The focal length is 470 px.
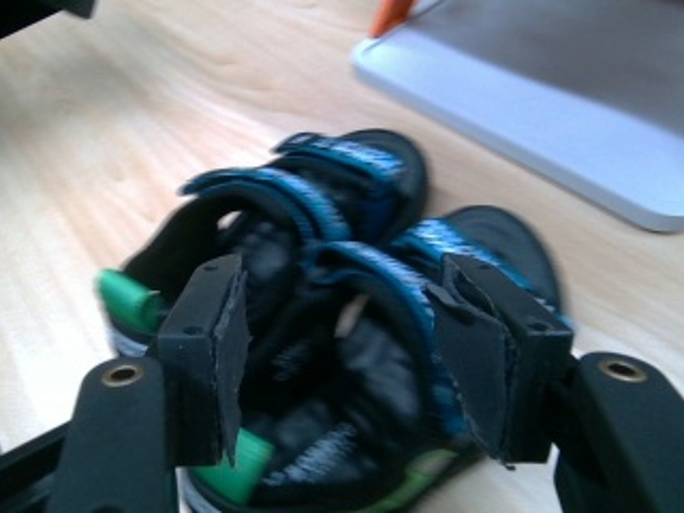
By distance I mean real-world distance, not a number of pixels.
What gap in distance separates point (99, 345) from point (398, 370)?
0.539ft

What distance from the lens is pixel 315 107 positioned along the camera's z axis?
0.33 meters

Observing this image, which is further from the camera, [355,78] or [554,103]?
[355,78]

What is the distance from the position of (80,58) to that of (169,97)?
12.0 cm

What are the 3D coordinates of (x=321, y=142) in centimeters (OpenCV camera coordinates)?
(-1.0, -5.4, 22.0)

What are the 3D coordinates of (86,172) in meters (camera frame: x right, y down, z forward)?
(-0.177, -0.059, 0.307)

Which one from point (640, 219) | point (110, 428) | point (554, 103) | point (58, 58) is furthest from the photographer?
point (58, 58)

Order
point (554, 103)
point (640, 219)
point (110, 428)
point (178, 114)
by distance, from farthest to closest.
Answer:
point (178, 114) → point (554, 103) → point (640, 219) → point (110, 428)

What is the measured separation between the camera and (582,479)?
0.215ft

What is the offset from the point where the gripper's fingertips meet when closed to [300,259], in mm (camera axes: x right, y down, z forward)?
(-16, -5, 70)

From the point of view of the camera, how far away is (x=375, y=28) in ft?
1.15

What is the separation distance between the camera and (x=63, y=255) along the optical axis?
0.27 m

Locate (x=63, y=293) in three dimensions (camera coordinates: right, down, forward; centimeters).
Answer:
(-15.9, 2.1, 25.1)

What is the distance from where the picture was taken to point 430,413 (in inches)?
5.74

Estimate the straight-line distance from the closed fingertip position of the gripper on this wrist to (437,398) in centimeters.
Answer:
5.7

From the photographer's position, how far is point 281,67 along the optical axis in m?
0.36

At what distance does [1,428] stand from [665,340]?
1.023 feet

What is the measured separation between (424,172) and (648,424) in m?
0.19

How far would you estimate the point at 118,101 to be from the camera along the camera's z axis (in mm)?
351

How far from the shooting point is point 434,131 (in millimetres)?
307

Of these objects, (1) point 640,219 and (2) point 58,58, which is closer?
(1) point 640,219

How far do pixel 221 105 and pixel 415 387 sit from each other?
27.0cm

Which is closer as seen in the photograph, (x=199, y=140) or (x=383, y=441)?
(x=383, y=441)

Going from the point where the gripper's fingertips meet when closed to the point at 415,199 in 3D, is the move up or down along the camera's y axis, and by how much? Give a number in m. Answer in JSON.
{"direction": "up", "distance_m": 0.034}

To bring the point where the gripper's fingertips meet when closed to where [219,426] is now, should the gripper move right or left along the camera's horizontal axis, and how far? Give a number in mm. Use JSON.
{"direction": "left", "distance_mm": 19}

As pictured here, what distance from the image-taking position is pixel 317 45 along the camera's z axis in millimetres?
374

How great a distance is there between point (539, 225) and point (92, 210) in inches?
10.56
